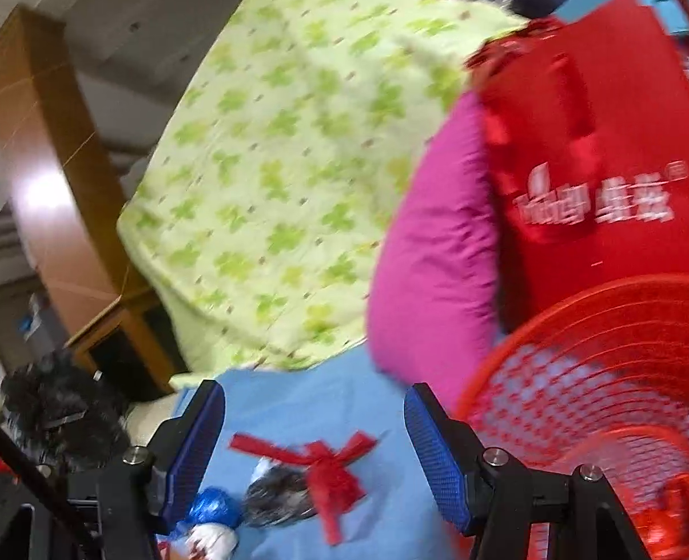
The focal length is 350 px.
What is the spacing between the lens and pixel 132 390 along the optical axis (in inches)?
43.32

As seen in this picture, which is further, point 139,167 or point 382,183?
point 139,167

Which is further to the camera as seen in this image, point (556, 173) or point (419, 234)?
point (419, 234)

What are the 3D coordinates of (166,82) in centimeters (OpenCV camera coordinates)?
(-174.7, -204.3, 282.5)

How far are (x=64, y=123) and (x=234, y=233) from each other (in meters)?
0.985

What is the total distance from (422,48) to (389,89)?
0.135 m

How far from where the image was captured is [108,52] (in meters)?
1.925

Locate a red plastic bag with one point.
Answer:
(670, 524)

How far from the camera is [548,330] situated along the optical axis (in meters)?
0.231

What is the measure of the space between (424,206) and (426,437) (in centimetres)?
36.0

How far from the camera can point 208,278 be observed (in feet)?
3.692

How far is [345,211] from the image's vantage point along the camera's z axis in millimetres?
1088

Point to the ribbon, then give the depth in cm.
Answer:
[327, 467], 34.3 cm

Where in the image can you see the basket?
(618, 404)

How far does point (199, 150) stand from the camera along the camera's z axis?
3.726ft

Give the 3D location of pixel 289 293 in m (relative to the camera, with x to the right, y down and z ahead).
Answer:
(-0.169, 0.041, 1.081)

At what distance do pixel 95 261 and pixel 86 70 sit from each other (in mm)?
2048

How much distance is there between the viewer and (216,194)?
3.744 feet

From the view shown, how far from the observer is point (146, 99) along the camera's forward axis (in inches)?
103.68

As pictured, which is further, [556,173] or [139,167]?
[139,167]
